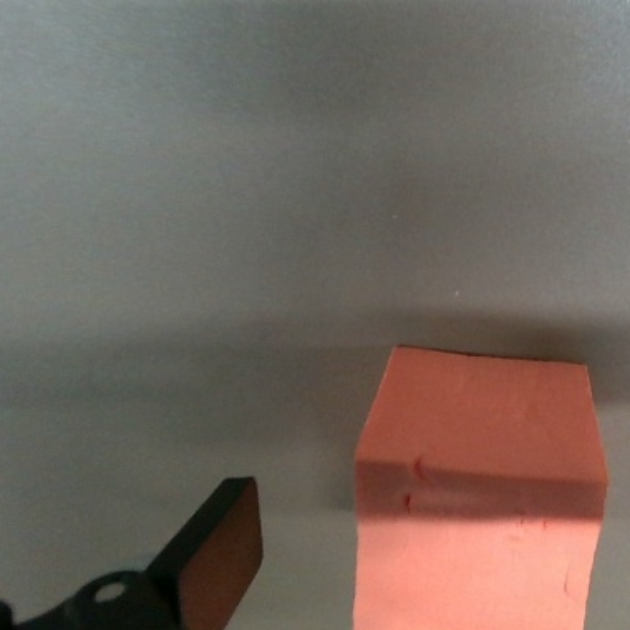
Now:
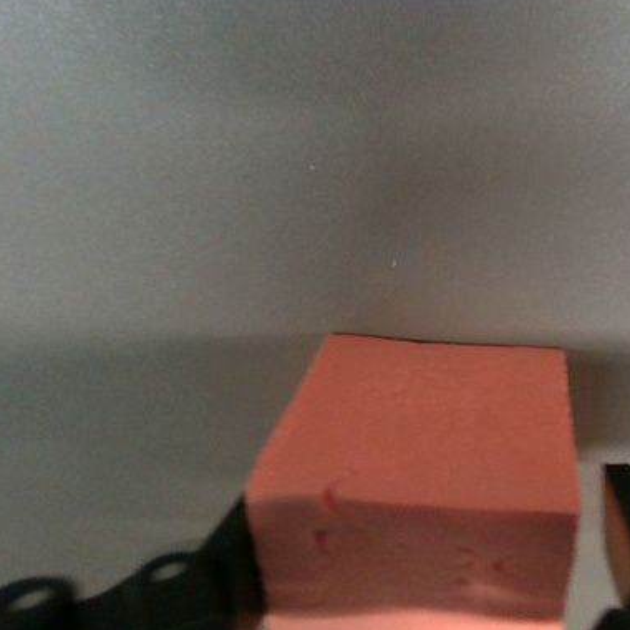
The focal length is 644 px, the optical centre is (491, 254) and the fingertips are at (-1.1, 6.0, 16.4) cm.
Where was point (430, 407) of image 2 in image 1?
[485, 404]
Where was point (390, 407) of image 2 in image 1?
[454, 403]
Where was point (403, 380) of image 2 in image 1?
[461, 384]
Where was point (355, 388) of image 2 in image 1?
[427, 387]
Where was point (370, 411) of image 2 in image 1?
[439, 406]
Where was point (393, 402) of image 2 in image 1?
[456, 400]
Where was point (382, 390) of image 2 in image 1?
[446, 391]
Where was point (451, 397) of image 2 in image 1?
[501, 397]
